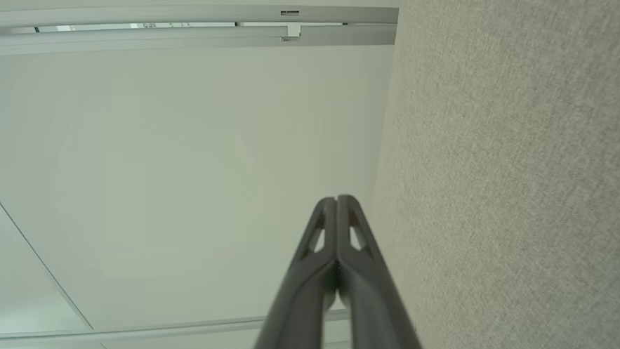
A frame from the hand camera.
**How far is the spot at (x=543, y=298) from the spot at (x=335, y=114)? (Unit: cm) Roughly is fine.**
~67 centimeters

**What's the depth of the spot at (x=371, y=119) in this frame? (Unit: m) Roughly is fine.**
~0.82 meters

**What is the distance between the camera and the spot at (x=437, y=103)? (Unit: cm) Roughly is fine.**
~27 centimeters

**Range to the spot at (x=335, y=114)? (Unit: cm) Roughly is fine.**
~81 centimeters

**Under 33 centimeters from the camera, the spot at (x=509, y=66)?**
yes

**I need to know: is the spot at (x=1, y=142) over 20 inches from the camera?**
yes

